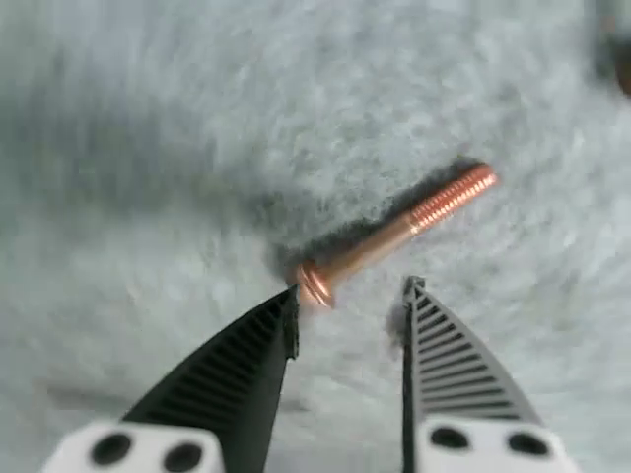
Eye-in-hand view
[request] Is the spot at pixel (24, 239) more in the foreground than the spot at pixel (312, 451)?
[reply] Yes.
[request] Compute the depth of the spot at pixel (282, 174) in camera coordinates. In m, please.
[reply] 0.140
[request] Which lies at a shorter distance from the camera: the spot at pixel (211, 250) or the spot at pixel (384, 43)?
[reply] spot at pixel (384, 43)
